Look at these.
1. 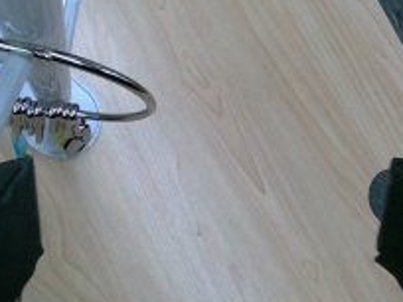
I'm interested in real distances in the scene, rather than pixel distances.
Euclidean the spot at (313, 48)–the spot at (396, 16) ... 36.1 inches
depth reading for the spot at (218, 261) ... 13.2 inches
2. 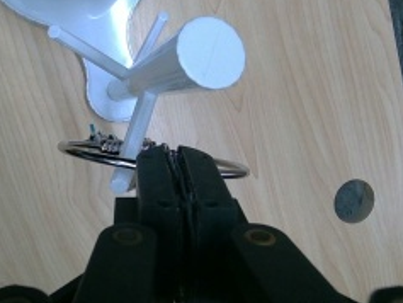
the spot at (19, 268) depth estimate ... 12.9 inches
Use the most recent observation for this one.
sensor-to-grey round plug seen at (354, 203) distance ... 17.6 inches
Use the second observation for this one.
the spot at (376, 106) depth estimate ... 17.0 inches
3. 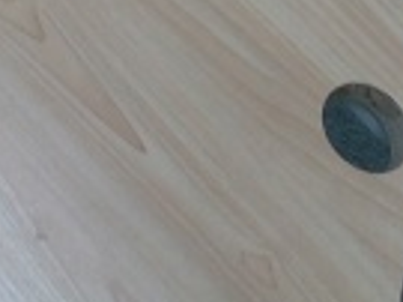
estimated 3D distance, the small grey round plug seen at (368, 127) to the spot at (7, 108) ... 7.3 inches
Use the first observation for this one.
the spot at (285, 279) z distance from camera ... 13.7 inches
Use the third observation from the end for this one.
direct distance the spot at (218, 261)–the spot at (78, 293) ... 4.2 inches
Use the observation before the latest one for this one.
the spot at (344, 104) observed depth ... 16.5 inches
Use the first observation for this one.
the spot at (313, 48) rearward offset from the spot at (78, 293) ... 2.9 inches
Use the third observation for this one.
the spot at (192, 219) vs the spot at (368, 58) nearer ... the spot at (192, 219)
